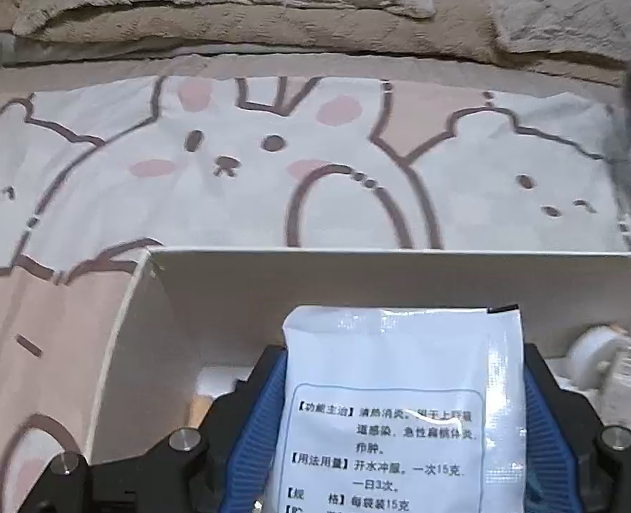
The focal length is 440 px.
Q: distance between the surface at (290, 57) and the open white rectangular box at (415, 277)? A rough figure will do.
Answer:
~46 cm
Does the open white rectangular box at (415, 277) sit beyond the 40 cm mark from the camera?
Answer:
no
Between the white printed foil sachet at (393, 473) and the surface at (125, 366), what's the distance? A rough figure will do.
Answer:
The distance is about 13 cm.
Which of these two is further from the camera: the surface at (290, 57), the white printed foil sachet at (393, 473)?
Answer:
Looks like the surface at (290, 57).
What's the distance to the surface at (335, 276) from the camera position? A rough figure will do.
Answer:
Approximately 21 cm.
Camera distance of the surface at (369, 289)? A rough figure will do.
Answer:
Its depth is about 22 cm.
If you measured straight from the surface at (335, 276) to the surface at (528, 158) with a ruler, what would you get? A rough figure will do.
Answer:
I get 32 cm.
What's the distance to the surface at (125, 366) from the camera position? A rough figure will do.
Answer:
Roughly 17 cm.
